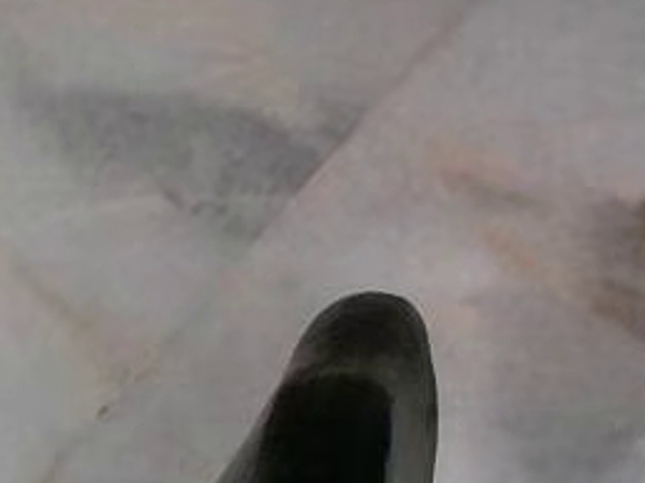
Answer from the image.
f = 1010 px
3D distance between the surface at (133, 287) and the floor located at (163, 75) (inches)	5.6
distance from camera to the floor located at (163, 75) (inches)	26.9
dist the surface at (100, 148) to the surface at (56, 160) (inches)	1.2
the surface at (100, 148) distance to camera (inches)	26.8
the surface at (265, 46) z-depth (inches)	26.8
distance from camera to the surface at (354, 145) (inches)	26.3
the surface at (354, 145) to the surface at (265, 46) straight line (inches)	3.6
the surface at (133, 287) z-depth (inches)	26.3
